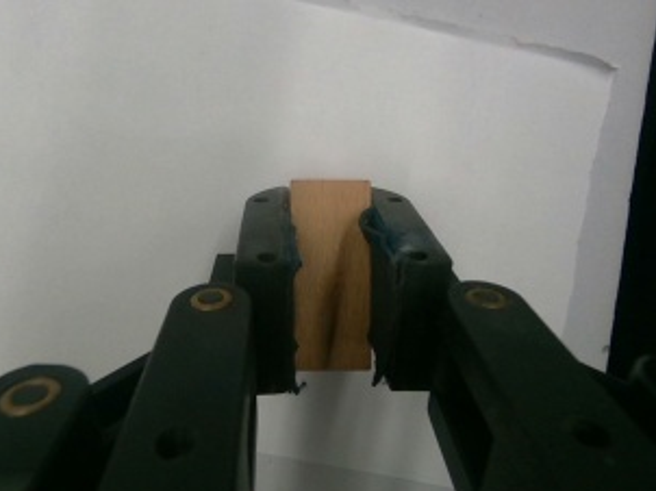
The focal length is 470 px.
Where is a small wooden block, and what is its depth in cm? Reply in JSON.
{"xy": [333, 261], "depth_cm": 9.9}
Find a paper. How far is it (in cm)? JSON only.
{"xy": [109, 164], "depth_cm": 10.8}
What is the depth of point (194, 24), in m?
0.108
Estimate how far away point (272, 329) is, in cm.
8.4
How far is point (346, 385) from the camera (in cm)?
10.9
